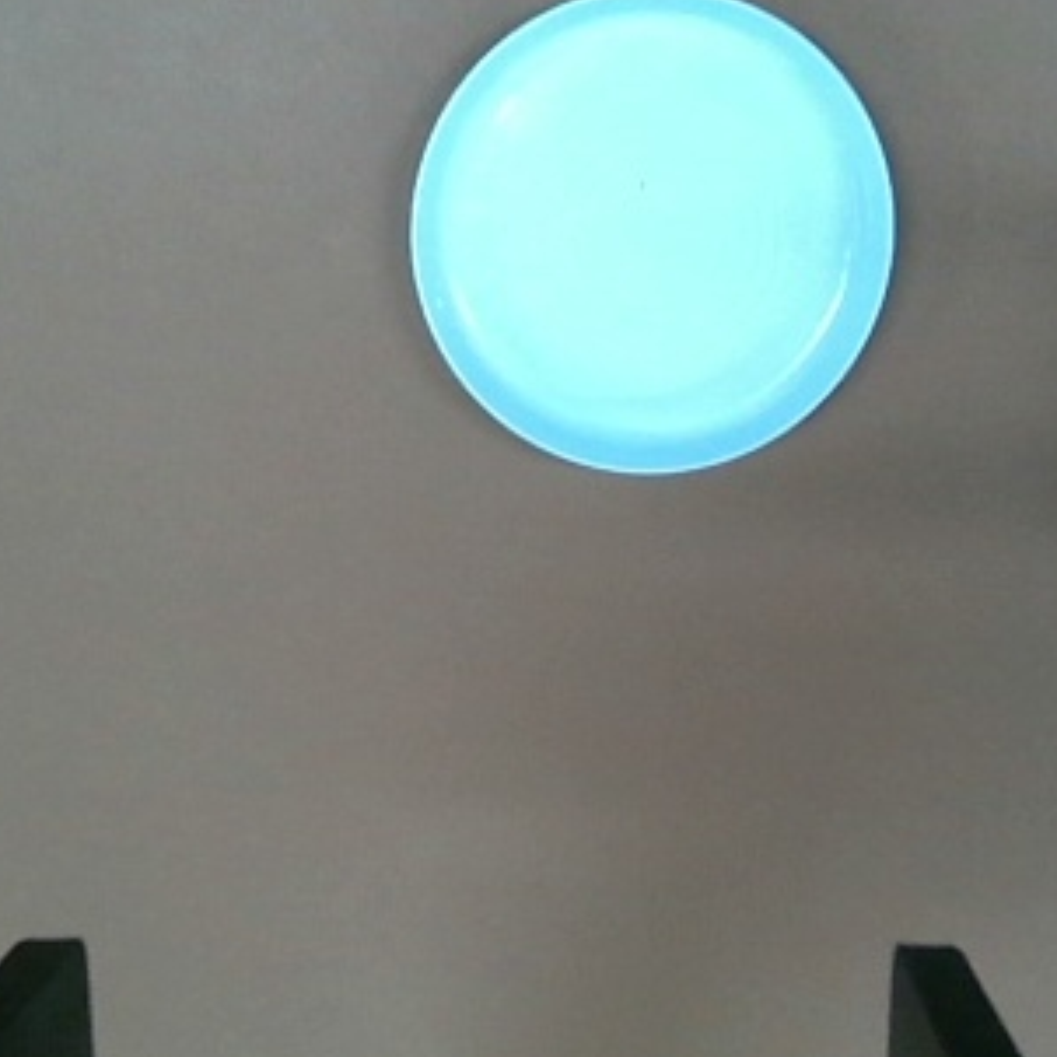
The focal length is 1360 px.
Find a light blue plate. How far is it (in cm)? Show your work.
Pixel: (652, 232)
Endpoints: (414, 229), (890, 229)
Size in pixels = 890 - 414 = 476 px
Real size ≈ 18.5 cm
Distance from the camera = focal length * real size / size in pixels = 1360 * 18.5 / 476 = 52.9 cm
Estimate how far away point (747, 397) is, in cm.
55.2
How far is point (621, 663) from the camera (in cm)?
59.5
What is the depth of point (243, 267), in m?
0.548
